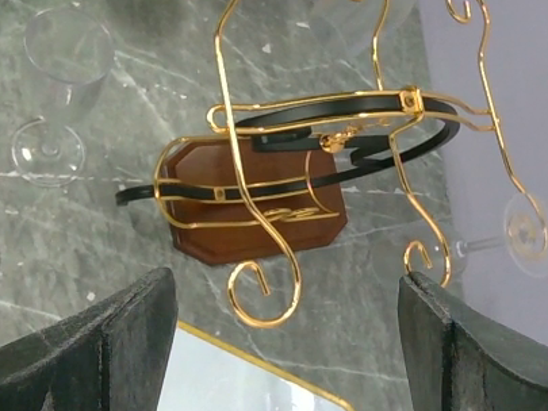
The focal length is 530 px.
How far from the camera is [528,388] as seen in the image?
0.07 metres

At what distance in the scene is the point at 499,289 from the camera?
663 millimetres

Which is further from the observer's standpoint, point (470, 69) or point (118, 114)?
point (470, 69)

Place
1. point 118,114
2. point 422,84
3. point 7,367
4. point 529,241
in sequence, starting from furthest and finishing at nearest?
1. point 422,84
2. point 118,114
3. point 529,241
4. point 7,367

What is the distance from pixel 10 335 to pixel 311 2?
21.34 inches

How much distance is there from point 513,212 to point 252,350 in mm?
303

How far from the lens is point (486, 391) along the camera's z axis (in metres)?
0.08

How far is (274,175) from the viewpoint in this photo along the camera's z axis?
61.3cm

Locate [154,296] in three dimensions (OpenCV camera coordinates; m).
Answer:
(-0.028, 0.021, 0.126)

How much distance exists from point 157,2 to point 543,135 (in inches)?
18.82

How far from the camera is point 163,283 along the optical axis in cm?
13.3

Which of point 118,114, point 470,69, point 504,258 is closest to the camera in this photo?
point 118,114

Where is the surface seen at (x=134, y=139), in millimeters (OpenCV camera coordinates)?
(-146, -69, 570)

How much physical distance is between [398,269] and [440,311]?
1.925ft

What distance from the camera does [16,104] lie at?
528 millimetres

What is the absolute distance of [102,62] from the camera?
1.233 feet

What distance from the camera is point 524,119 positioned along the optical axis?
64.0 centimetres

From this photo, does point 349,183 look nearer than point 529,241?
No

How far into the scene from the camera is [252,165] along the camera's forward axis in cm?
60.5

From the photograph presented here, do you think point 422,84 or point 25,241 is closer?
point 25,241

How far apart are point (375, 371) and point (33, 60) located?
489mm

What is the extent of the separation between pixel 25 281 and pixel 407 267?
0.35m

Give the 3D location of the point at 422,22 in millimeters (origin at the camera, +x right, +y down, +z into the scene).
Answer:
(230, -283, 812)
